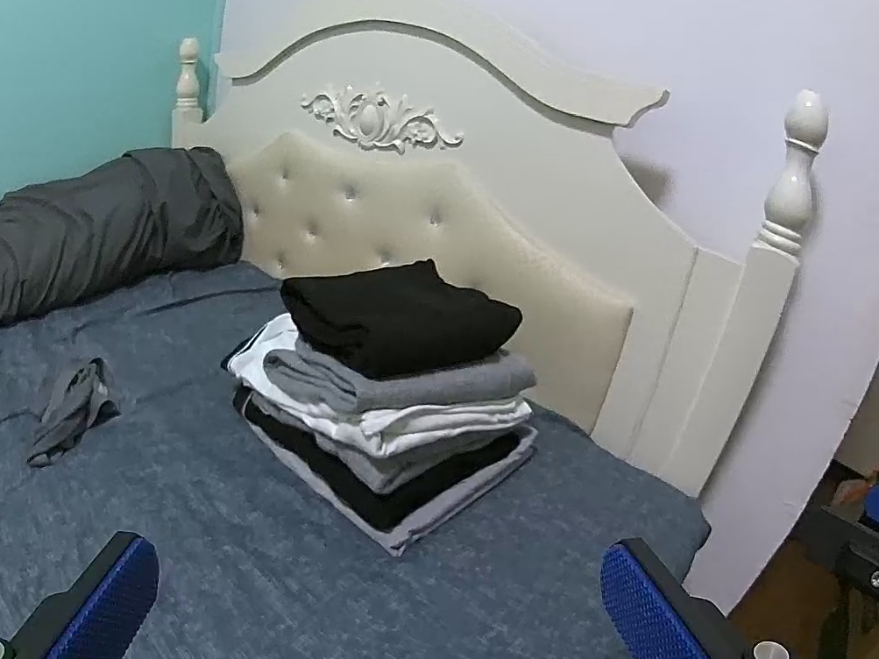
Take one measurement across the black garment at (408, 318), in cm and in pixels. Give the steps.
Physical size ≈ 24.8 cm
Opposite edges: (299, 332), (511, 305)
Size in the image = √((511 − 299)² + (332 − 305)²) = 214 px
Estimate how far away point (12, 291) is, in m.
0.908
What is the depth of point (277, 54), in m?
0.973
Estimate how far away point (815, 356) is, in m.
0.584
